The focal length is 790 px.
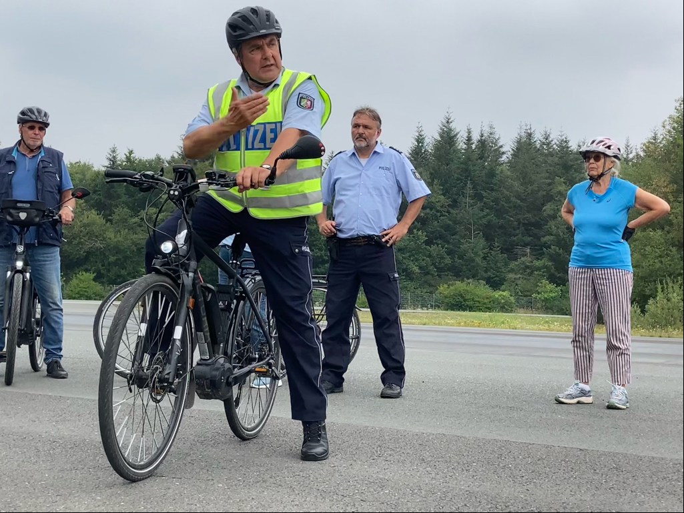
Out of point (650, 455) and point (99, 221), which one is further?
point (99, 221)

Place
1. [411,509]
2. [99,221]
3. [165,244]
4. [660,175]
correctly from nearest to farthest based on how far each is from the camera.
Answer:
[660,175] < [411,509] < [165,244] < [99,221]

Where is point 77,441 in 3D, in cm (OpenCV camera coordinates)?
(-143, 100, 427)

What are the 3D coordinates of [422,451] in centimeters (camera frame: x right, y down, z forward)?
(41, 99, 403)

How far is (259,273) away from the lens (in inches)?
168

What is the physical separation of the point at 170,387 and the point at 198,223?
829 mm

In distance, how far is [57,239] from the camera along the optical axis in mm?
6777

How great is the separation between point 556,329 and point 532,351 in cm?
717

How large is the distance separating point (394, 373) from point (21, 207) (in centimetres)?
330

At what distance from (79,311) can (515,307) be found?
28.6 metres

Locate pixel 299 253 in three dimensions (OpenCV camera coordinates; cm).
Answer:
(-21, -2, 390)

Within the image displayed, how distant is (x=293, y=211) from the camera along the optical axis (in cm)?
383

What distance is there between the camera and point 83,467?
368 centimetres

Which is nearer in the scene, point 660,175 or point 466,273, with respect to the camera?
point 660,175

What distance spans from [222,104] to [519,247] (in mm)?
55804

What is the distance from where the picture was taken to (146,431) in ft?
11.5

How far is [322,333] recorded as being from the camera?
646 centimetres

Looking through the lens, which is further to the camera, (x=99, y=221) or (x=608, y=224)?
(x=99, y=221)

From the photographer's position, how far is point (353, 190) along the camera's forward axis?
634 centimetres

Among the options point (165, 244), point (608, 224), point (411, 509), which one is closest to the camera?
point (411, 509)

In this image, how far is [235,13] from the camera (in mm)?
3670

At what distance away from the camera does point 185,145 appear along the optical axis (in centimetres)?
373

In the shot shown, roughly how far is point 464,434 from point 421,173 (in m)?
58.8
